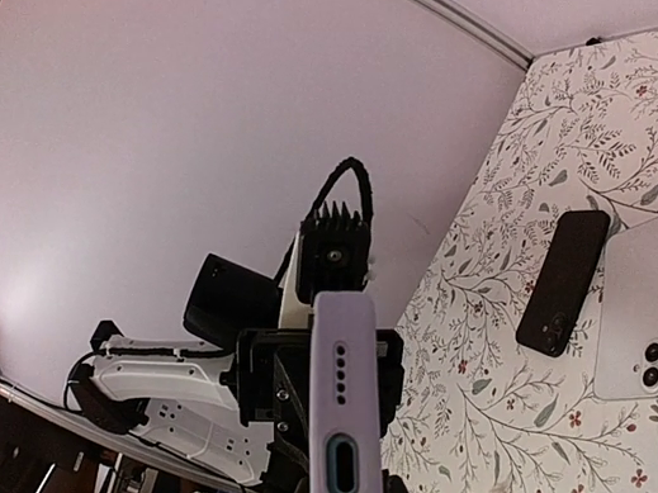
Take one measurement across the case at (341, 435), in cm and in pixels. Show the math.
Actual span ≈ 1.2 cm
Endpoints: (309, 436), (379, 434)
Apparent span = √((379 − 309)² + (436 − 434)²) = 70 px
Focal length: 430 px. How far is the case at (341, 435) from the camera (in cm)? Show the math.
Depth = focal length × actual span / apparent span = 430 × 1.2 / 70 = 7.4 cm
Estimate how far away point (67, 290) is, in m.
0.691
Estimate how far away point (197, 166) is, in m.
0.665
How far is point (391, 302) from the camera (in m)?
0.782
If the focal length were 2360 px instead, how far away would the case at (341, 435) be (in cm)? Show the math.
Depth = focal length × actual span / apparent span = 2360 × 1.2 / 70 = 40.5 cm
